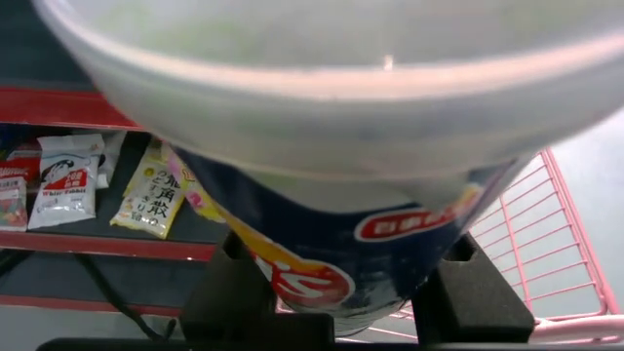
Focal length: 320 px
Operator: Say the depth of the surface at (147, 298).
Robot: Roughly 105.3 centimetres.
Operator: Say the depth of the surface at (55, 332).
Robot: Roughly 106.4 centimetres.
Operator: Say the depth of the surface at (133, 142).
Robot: Roughly 84.6 centimetres.
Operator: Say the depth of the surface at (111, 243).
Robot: Roughly 72.1 centimetres.
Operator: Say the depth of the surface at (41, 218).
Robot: Roughly 72.0 centimetres.
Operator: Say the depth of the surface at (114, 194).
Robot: Roughly 76.6 centimetres.
